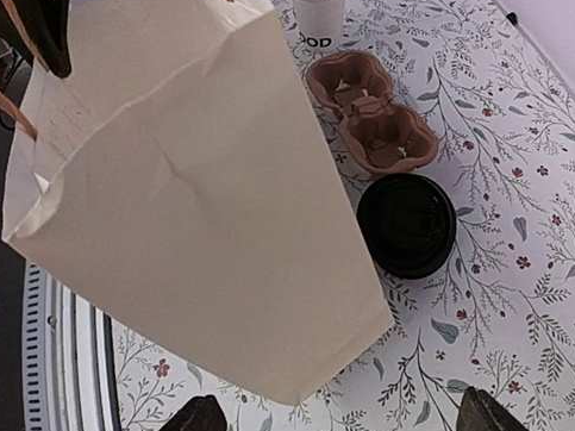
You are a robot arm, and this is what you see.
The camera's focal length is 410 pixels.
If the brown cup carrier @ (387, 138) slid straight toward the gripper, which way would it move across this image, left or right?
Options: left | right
left
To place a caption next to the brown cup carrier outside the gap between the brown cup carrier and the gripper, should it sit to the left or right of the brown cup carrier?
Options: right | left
right
